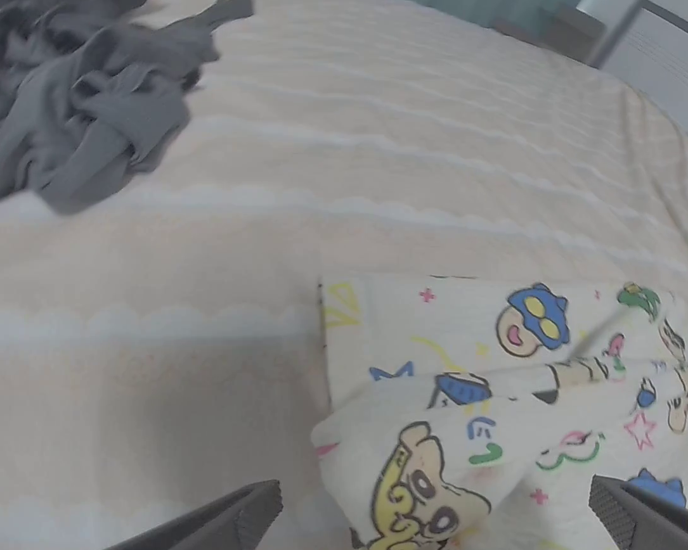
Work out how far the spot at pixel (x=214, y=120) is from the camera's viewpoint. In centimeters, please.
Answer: 23.2 cm.
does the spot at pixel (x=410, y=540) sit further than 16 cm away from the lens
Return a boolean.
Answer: False
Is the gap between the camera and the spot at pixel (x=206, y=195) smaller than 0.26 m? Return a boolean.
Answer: True
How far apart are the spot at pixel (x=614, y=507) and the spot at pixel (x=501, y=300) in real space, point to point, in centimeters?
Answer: 11.3 cm.
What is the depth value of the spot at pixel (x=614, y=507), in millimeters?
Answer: 53 mm.
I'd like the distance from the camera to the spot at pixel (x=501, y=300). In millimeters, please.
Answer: 154 mm.
